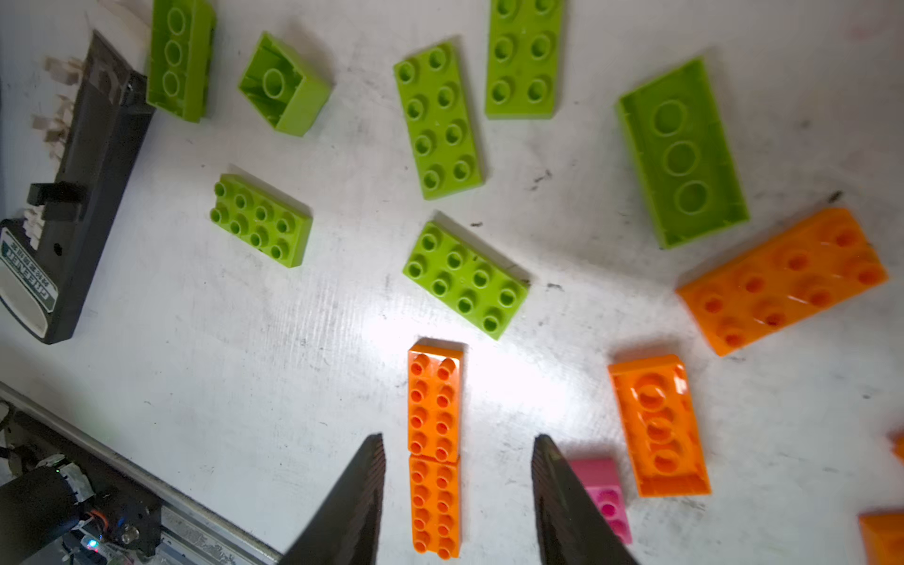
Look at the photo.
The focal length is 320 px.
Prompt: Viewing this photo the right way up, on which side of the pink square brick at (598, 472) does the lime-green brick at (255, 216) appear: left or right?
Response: left

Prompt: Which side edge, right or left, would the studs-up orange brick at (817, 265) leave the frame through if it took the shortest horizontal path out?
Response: right

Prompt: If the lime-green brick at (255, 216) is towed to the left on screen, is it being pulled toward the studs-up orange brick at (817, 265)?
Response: no

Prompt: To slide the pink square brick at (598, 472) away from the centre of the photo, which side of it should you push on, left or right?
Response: left

